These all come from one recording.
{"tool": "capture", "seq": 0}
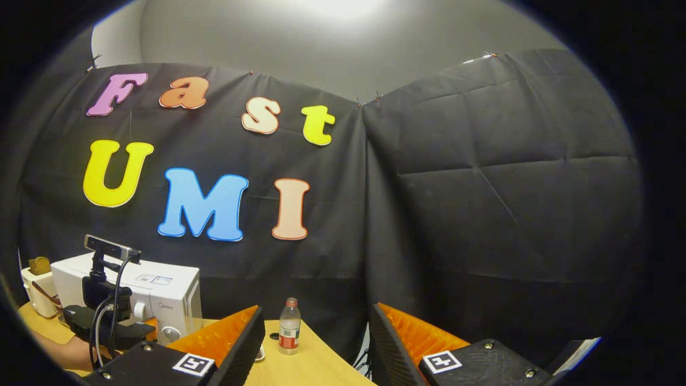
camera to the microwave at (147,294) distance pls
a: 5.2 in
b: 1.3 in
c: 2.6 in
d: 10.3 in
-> d: 10.3 in
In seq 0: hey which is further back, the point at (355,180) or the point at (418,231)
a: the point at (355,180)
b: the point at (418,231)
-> a: the point at (355,180)
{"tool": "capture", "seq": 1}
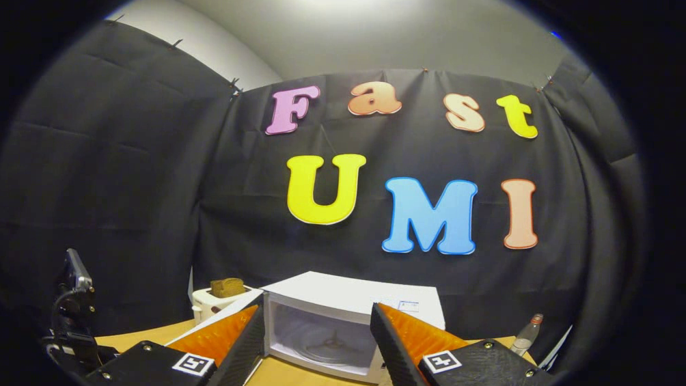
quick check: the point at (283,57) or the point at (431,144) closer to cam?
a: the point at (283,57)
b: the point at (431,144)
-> b: the point at (431,144)
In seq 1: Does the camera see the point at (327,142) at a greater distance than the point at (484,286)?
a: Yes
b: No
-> a: Yes
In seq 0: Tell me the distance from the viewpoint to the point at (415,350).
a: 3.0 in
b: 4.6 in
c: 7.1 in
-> a: 3.0 in
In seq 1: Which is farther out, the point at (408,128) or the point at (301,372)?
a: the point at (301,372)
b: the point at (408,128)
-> b: the point at (408,128)
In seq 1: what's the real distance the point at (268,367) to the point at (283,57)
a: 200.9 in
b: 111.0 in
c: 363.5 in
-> b: 111.0 in
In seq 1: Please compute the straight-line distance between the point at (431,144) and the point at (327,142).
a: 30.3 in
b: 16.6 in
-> b: 16.6 in
